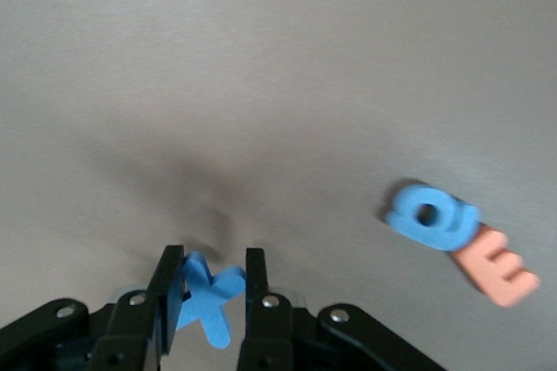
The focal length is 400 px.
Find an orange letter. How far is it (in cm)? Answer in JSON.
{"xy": [491, 266], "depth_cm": 17.0}
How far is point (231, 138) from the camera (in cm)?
17.1
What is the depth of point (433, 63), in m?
0.168
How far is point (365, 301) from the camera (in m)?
0.179
